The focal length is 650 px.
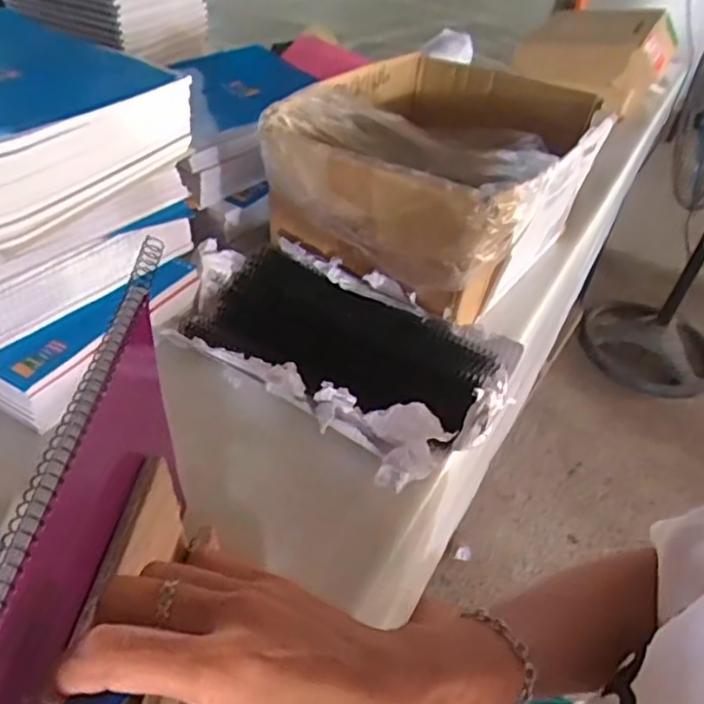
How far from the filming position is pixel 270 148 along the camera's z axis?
2.000ft

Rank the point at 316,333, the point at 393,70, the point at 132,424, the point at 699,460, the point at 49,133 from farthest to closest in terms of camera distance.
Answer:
1. the point at 699,460
2. the point at 393,70
3. the point at 316,333
4. the point at 49,133
5. the point at 132,424

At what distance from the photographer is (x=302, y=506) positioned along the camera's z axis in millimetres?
491

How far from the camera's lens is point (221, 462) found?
1.647 ft

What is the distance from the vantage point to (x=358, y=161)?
1.822ft

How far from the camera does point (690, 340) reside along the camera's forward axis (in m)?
1.679

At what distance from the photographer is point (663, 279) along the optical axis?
186.9 centimetres

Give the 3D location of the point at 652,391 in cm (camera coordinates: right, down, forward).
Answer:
(73.5, 9.8, 158.9)

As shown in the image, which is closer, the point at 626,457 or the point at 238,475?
the point at 238,475

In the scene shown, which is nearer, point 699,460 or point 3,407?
point 3,407

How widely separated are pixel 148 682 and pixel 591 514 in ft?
4.321

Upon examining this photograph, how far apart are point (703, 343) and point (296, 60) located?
128.7 cm

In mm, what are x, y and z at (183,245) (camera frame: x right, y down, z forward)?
(-164, -104, 627)

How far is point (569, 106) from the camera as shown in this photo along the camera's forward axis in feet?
2.281

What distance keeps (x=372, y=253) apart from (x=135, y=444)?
309 millimetres

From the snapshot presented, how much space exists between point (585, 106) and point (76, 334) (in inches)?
22.16

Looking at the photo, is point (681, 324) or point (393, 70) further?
point (681, 324)

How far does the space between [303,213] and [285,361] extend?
0.540ft

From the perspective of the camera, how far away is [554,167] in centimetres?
56.9

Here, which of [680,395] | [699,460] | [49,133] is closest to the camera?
[49,133]

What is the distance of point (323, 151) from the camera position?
1.875 ft

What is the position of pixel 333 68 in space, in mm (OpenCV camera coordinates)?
(-27, -415, 947)

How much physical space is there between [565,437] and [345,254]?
3.518ft
